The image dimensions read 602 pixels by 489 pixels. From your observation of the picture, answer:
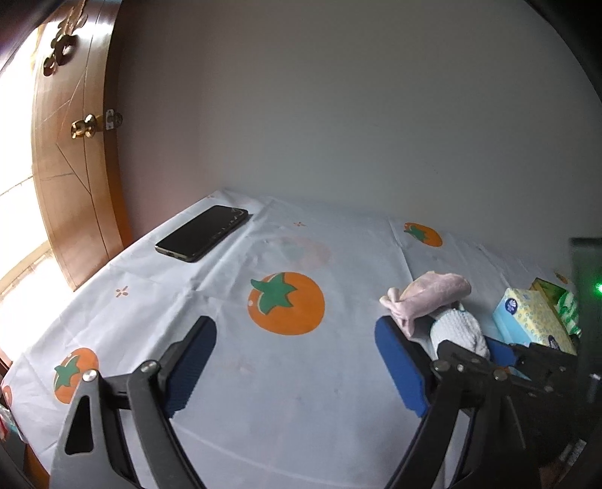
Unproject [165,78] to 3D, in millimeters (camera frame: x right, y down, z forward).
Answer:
(-330, -455, 384)

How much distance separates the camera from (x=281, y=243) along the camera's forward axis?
0.319 metres

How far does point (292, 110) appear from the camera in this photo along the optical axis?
15.49 inches

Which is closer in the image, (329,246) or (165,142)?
(329,246)

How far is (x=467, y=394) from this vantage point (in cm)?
5.6

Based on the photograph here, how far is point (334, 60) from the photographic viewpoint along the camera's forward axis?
0.317 metres

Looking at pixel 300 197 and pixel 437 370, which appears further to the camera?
pixel 300 197

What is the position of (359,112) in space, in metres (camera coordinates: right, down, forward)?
(0.125, -0.277, 0.365)

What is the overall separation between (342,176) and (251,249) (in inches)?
10.33

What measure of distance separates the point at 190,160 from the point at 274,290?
0.447 m

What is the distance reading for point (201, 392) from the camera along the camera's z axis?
13.7cm

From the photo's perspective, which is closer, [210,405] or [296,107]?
[210,405]

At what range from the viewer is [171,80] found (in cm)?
38.6

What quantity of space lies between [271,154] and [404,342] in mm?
458

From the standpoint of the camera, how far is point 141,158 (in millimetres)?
518

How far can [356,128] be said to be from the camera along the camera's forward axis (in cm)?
38.5

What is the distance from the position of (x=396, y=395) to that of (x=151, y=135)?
72.9 centimetres

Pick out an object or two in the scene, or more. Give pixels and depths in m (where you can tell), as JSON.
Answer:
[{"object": "glove", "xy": [457, 331], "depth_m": 0.149}, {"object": "wooden door", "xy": [75, 188]}, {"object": "black phone", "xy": [203, 233], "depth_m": 0.314}]
